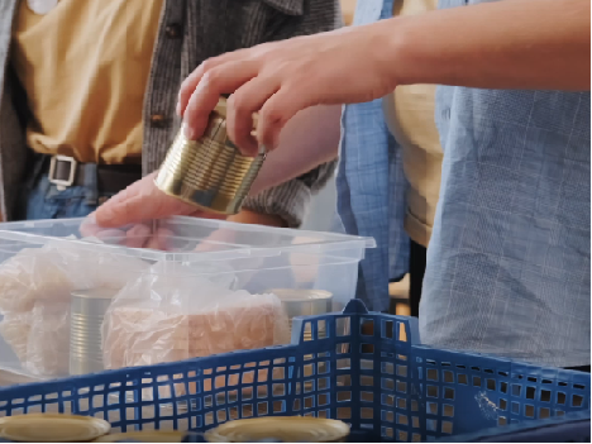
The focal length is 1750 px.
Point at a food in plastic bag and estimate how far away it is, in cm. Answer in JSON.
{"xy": [186, 319], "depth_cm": 137.3}
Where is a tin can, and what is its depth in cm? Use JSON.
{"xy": [209, 168], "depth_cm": 131.6}
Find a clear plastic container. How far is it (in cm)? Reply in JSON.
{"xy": [158, 252], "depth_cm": 141.8}
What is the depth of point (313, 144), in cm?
176.0
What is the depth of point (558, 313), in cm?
146.3
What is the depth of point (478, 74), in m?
1.224
